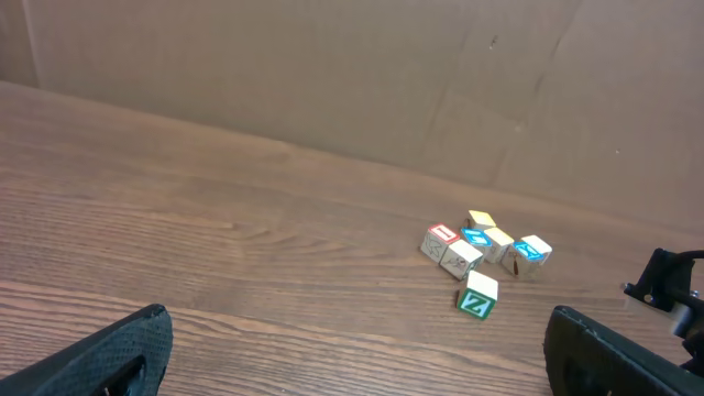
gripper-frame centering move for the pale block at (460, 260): Right 5 inches and down 6 inches.
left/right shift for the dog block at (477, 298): Right 5 inches.
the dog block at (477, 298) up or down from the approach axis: Down.
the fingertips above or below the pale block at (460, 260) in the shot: Below.
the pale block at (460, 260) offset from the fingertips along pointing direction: 10 inches.
